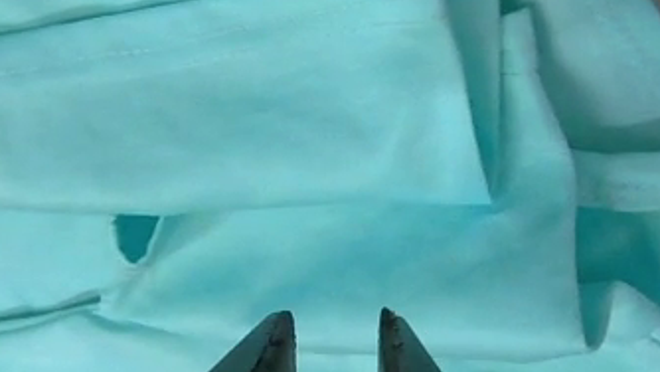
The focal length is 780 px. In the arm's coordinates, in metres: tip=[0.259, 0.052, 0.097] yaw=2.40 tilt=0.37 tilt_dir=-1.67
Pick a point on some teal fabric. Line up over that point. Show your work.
Teal fabric: pixel (216, 6)
Spot straight below the gripper: (402, 164)
Error right in the image ≈ -0.053 m
Error up in the image ≈ 0.036 m
Image right, in the arm's axes = (cos(yaw), sin(yaw)) = (cos(2.40), sin(2.40)) = (-0.737, 0.675)
Image up, in the arm's axes = (-sin(yaw), cos(yaw)) = (-0.675, -0.737)
Move = error right × image right + error up × image up = -0.053 × (-0.737, 0.675) + 0.036 × (-0.675, -0.737) = (0.015, -0.062) m
New position = tip + move = (0.259, 0.052) + (0.015, -0.062) = (0.274, -0.010) m
Length of the move = √(0.015² + (-0.062)²) = 0.064 m
Lined up before moving (within 0.02 m)? 0.064 ≥ 0.02, so no
